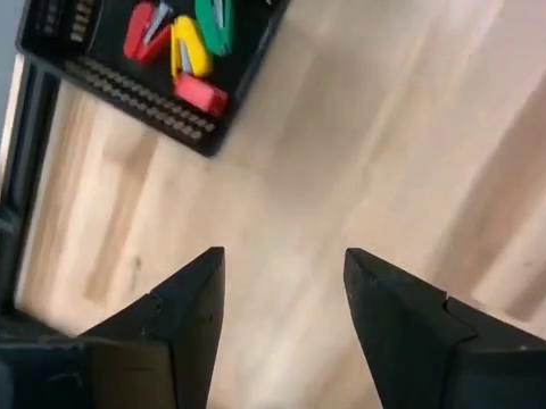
- closer one (point <472, 326>, the black basket at pixel <142, 63>): point <472, 326>
- distance camera to point <127, 31>: 0.263m
- proximity winner point <230, 256> vs point <377, 143>: point <377, 143>
- point <176, 72> distance from viewpoint: 0.249m
- point <289, 231> depth (from camera): 0.285m
- straight-line distance point <329, 257> to the black basket at pixel <142, 63>: 0.198m
- 3D distance between point <377, 143> and point <127, 31>: 0.197m
- camera range to point <329, 257>: 0.285m
